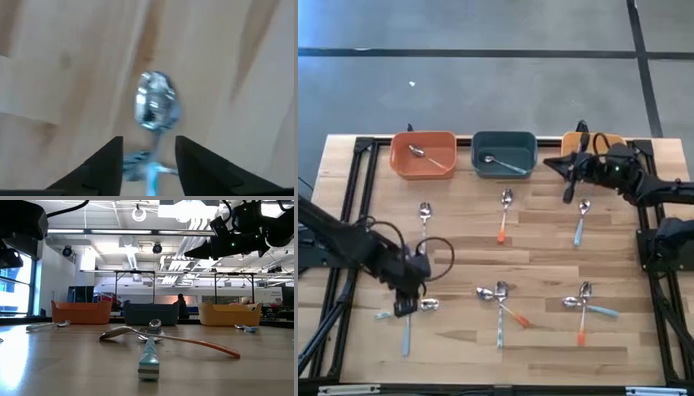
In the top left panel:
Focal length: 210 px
Along the tool's pointing axis, how far past the tip is the light-blue-handled spoon seen at x=155, y=121? -> It's 7.3 cm.
The light-blue-handled spoon seen at x=155, y=121, left or right of the fingertips, and how much? -> 1.0 cm right, more or less.
